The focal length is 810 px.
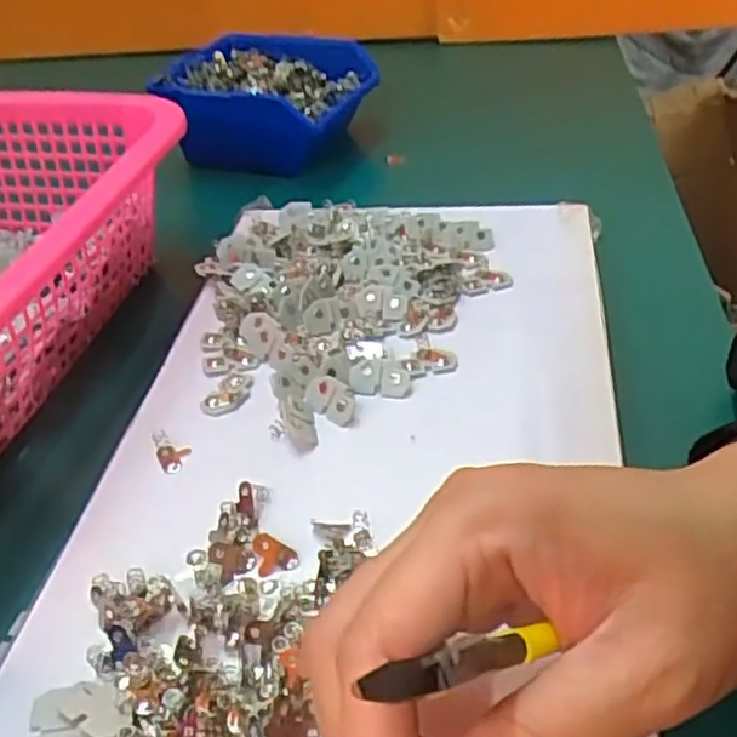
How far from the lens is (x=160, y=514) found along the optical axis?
1.037 feet

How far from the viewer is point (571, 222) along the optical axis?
1.474 ft

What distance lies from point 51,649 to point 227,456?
9.9cm

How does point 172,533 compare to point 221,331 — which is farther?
point 221,331

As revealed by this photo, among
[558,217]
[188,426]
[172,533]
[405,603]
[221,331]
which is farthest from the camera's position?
[558,217]

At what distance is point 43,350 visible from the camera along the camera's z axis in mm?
371

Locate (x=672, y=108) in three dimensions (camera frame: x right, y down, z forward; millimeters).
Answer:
(395, -338, 1053)

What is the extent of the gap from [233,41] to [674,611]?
0.575 meters

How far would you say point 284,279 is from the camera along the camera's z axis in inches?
16.40

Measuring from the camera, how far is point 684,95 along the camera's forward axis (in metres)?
1.047

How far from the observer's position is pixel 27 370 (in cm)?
36.8

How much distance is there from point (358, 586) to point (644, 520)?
0.220 feet

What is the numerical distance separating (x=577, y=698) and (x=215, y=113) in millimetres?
484

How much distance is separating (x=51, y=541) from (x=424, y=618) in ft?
0.830

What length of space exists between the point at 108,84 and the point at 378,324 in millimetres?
617

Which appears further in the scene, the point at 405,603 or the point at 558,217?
the point at 558,217

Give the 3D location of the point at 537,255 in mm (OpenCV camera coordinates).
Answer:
(89, -60, 428)

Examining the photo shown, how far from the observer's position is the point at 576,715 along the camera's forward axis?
0.164 metres

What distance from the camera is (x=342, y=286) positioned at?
1.347 ft

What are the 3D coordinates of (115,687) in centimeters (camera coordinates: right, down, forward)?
(-7.9, 10.0, 25.3)

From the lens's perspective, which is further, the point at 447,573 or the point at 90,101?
the point at 90,101

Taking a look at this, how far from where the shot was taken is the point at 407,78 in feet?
2.754

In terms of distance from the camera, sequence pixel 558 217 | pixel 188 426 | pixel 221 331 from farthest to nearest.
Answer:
pixel 558 217 → pixel 221 331 → pixel 188 426
